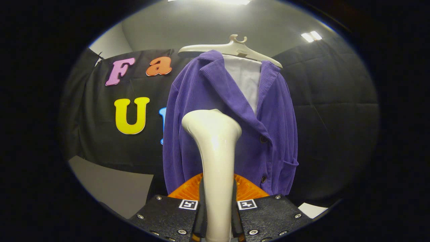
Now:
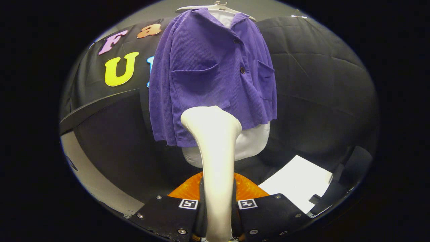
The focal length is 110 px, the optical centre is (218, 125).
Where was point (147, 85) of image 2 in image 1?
[161, 142]
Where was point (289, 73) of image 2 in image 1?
[310, 131]
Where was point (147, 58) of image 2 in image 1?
[159, 109]
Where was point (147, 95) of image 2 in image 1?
[160, 151]
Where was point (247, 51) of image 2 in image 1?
[275, 151]
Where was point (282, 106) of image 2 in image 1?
[298, 167]
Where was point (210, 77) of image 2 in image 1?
hidden
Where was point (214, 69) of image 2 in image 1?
hidden
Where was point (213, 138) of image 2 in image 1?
moved
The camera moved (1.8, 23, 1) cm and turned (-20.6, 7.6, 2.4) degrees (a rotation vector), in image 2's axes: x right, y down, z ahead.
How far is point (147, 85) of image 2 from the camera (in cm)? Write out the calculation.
Match in image 1: (161, 142)
Lens distortion: too large to triangulate
Estimated depth ≈ 60.9 cm
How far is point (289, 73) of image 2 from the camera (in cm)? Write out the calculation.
Match in image 1: (310, 131)
Lens distortion: too large to triangulate
Estimated depth ≈ 53.8 cm
